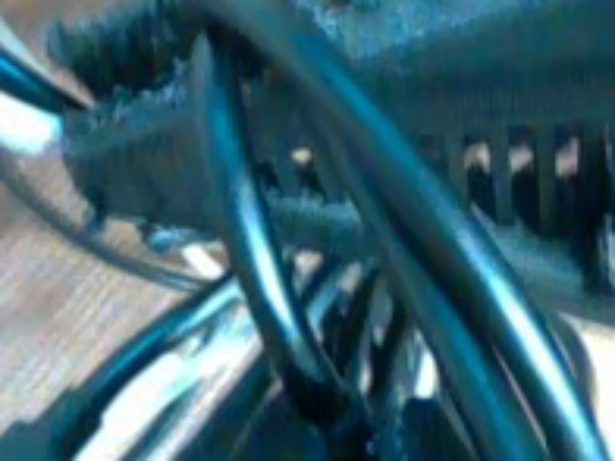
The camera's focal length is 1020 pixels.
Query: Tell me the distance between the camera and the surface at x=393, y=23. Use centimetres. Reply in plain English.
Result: Around 9.9 cm.
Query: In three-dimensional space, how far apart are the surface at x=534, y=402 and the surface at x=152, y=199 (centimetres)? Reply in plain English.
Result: Close to 4.9 cm.
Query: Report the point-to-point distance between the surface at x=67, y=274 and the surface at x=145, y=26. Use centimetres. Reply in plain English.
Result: My estimate is 21.6 cm.
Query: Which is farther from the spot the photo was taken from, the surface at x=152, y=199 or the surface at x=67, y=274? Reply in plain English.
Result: The surface at x=67, y=274 is further away.
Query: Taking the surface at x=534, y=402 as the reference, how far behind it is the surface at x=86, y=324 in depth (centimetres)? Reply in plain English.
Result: Estimated 23.1 cm.
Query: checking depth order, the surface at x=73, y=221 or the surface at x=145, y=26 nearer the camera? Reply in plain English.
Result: The surface at x=145, y=26 is nearer the lens.
